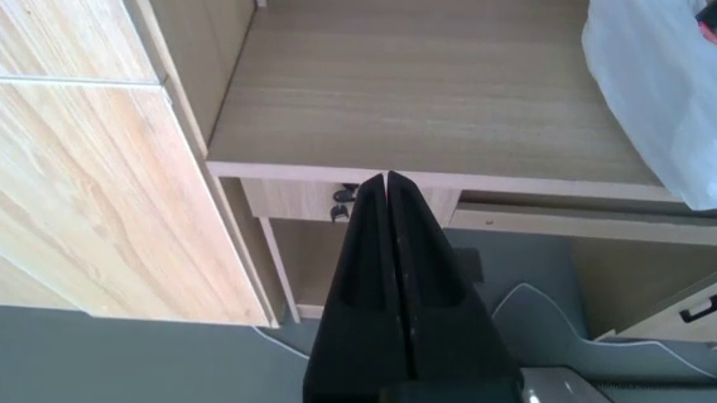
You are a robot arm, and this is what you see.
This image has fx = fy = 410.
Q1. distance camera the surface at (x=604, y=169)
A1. 49.0 cm

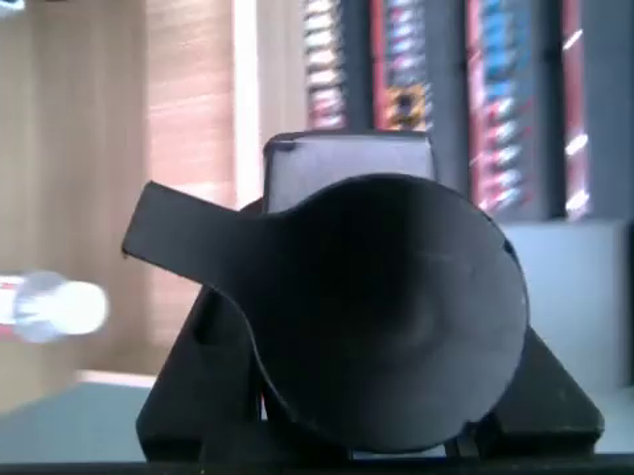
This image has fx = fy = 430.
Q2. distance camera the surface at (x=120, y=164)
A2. 64.1 cm

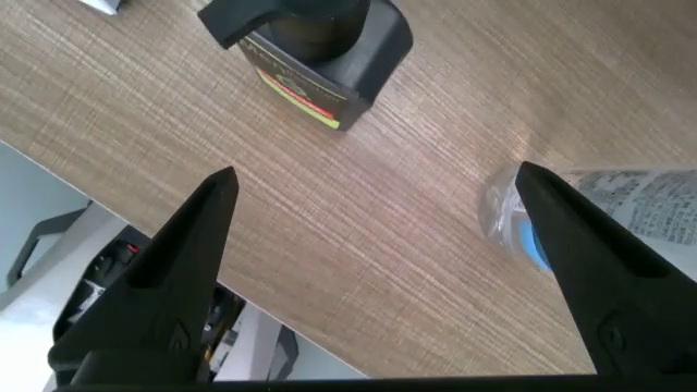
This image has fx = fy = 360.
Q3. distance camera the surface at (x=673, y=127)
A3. 24.9 cm

